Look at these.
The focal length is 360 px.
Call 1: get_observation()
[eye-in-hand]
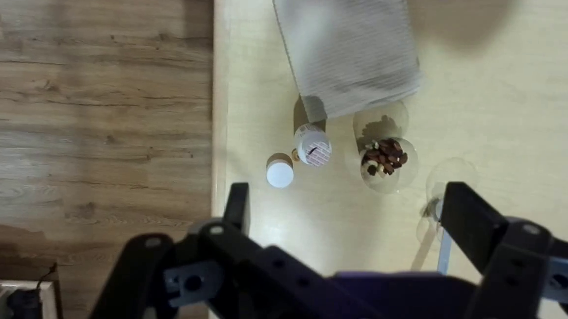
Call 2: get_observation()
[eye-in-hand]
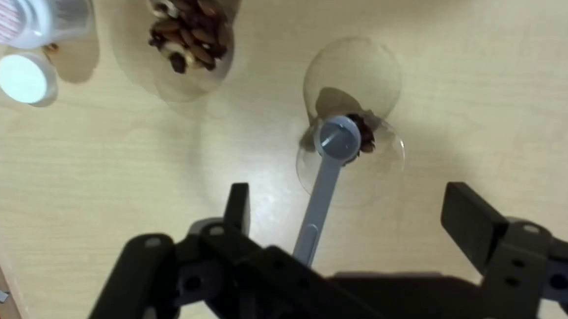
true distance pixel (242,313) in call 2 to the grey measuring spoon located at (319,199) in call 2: 0.2m
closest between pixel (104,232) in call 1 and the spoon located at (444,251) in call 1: the spoon located at (444,251) in call 1
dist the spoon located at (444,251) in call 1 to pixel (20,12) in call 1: 1.5m
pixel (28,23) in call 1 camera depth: 1.2m
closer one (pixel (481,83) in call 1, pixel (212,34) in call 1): pixel (481,83) in call 1
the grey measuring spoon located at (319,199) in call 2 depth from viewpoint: 0.3m
